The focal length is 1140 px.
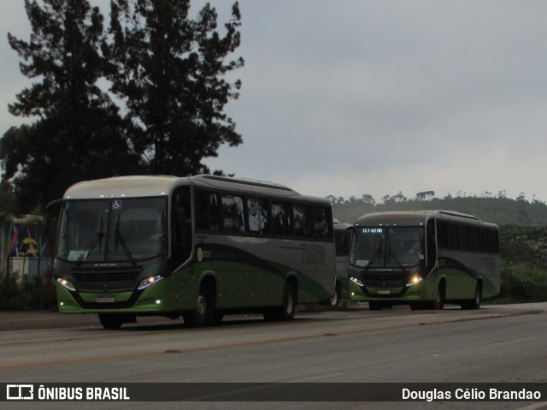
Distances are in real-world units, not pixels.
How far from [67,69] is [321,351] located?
36.7 m

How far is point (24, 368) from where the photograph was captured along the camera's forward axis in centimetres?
1401

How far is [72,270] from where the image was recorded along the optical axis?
23.8 metres

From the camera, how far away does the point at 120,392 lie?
37.8 ft

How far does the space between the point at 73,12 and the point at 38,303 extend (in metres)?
18.1

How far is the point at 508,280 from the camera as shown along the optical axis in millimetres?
76375

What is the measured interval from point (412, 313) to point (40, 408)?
24169 millimetres

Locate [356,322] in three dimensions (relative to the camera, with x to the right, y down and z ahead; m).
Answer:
(1.96, 2.76, 26.80)

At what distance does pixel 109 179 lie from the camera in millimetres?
24672

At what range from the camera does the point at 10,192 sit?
60.6m

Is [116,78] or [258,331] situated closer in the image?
[258,331]

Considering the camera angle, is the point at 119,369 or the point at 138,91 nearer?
the point at 119,369

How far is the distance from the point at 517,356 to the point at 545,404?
567cm

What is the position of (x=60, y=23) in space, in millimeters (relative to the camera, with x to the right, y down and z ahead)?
(-9654, -8203, 51469)

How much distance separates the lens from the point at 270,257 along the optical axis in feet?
92.4

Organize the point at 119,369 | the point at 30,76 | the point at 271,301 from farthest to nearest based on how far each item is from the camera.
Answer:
the point at 30,76, the point at 271,301, the point at 119,369

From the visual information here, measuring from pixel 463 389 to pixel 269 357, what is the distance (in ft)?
14.0

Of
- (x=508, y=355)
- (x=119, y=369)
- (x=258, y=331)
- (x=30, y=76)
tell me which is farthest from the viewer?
(x=30, y=76)

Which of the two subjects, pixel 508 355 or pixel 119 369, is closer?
pixel 119 369

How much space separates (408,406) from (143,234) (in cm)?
1340

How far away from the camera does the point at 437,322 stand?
26.5 metres

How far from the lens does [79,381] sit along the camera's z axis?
12.6 m

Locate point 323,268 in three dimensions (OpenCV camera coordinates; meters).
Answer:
(1.39, 1.76, 31.66)
